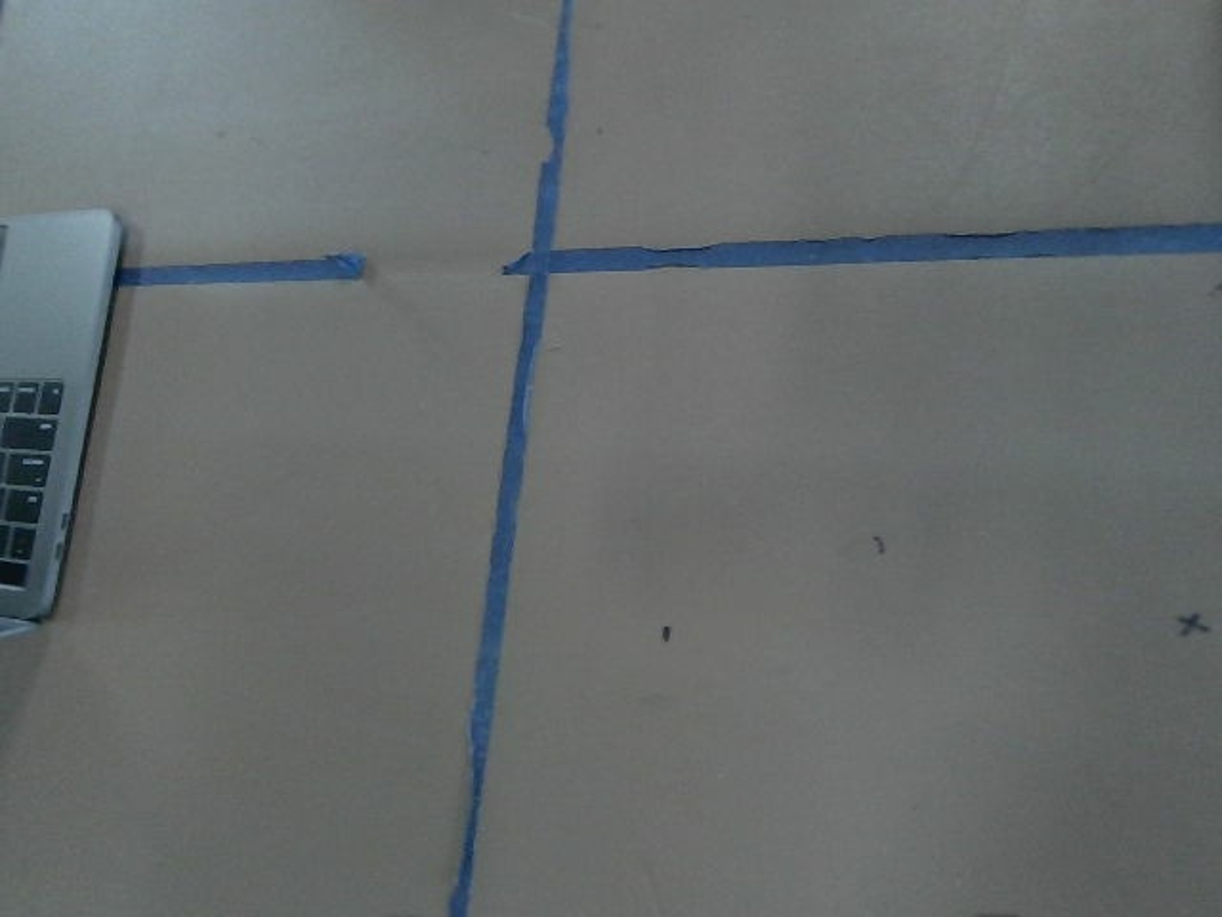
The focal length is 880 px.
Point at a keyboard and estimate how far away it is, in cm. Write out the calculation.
Pixel: (31, 402)
Opposite edges: (32, 381), (32, 558)
Apparent span = 558 - 381 = 177 px
Real span ≈ 9.3 cm
Depth = focal length × real span / apparent span = 880 × 9.3 / 177 = 46.2 cm
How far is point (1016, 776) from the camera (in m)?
0.277
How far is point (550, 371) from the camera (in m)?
0.361
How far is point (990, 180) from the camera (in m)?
0.312
